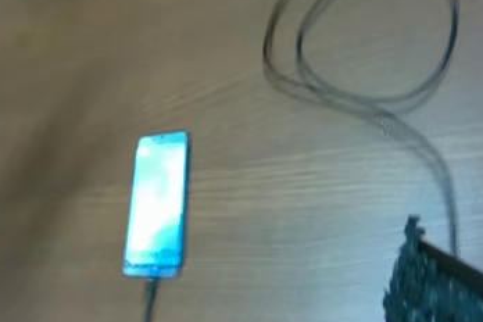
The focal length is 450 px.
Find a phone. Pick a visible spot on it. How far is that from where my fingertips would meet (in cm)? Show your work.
Where the fingertips would meet: at (178, 260), depth: about 9.5 cm
Phone: at (157, 221), depth: about 52.7 cm
Forward = object depth - fingertip depth = 52.7 - 9.5 = 43.2 cm
Right of the fingertips: about -2.5 cm
Down from the fingertips: about 11.2 cm
Straight-line distance = sqrt(forward^2 + right^2 + down^2) = sqrt(43.2^2 + (-2.5)^2 + 11.2^2) = 44.7 cm
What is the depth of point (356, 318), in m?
0.397
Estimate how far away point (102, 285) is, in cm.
53.9
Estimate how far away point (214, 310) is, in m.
0.462
